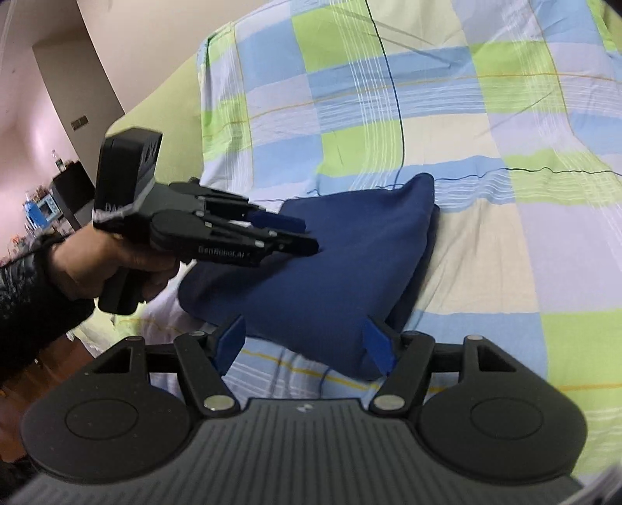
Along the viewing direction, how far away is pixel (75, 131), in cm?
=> approximately 165.6 centimeters
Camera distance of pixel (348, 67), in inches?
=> approximately 19.8 inches
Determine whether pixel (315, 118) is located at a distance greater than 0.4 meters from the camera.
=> yep
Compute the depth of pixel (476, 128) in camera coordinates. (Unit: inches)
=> approximately 16.5 inches
